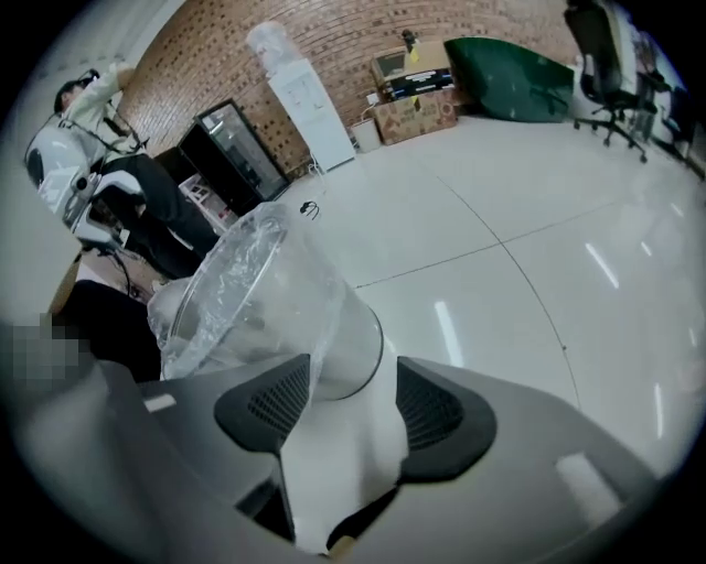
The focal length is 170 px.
Operator: Identify the one closer to the camera: point column 395, row 253 or point column 338, row 165. Format: JSON
Robot: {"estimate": "point column 395, row 253"}
Operator: Tell me how far into the scene point column 447, row 140 sits, measured from the camera. I need it in cm. Format: JSON
Robot: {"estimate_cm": 79.3}
Operator: is point column 263, row 155 nearer to camera compared to point column 441, row 290
Format: JSON
Robot: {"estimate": false}
Operator: how far apart point column 395, row 253 and point column 385, row 370
I need it in cm. Format: JSON
Robot: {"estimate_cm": 30.0}
Operator: Tell me if point column 460, row 284 is nearer to the camera than 20 centimetres. Format: JSON
Robot: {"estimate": false}
Operator: What's the as-the-crow-flies distance from point column 460, row 284 to point column 441, row 290? I need it in cm. Format: JSON
Robot: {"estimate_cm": 4.4}
Operator: distance camera point column 385, row 370
I need it in cm. Format: JSON
Robot: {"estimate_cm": 29.9}
Operator: Measure point column 447, row 140 to point column 338, row 165, straight line. I need it in cm. Format: JSON
Robot: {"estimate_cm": 85.3}
